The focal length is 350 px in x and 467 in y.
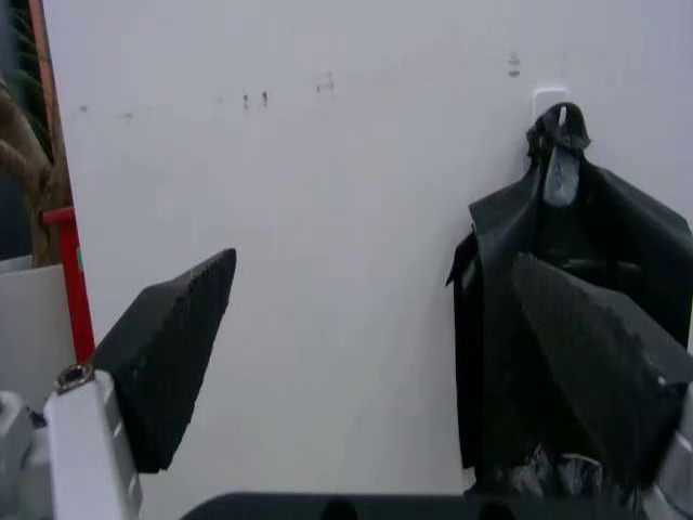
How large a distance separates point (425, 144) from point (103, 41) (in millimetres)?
515

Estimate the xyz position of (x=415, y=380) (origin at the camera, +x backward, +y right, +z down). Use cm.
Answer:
(-57.8, 11.7, 14.7)

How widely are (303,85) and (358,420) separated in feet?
1.367

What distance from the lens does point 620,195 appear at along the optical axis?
1.520 feet

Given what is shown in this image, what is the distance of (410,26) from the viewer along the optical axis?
0.519 metres

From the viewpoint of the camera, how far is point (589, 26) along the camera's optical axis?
1.663 feet

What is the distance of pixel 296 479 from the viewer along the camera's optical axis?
607mm

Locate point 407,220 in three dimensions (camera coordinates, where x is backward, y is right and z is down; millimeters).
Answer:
(-551, 99, -48)

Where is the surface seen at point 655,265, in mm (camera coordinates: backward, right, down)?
(-449, 402, 4)

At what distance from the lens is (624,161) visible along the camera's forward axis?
0.524 metres

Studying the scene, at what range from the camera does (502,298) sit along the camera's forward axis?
483 mm

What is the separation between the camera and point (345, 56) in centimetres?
52.8

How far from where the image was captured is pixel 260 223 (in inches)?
22.14

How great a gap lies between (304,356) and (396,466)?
0.694 ft

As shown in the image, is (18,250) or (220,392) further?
(18,250)

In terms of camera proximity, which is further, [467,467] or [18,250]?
[18,250]

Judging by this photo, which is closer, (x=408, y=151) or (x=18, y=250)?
(x=408, y=151)

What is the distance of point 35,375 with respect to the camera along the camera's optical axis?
0.785 m

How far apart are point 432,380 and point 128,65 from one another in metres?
0.615

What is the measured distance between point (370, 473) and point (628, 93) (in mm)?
599

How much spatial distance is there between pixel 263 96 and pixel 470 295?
1.270 feet
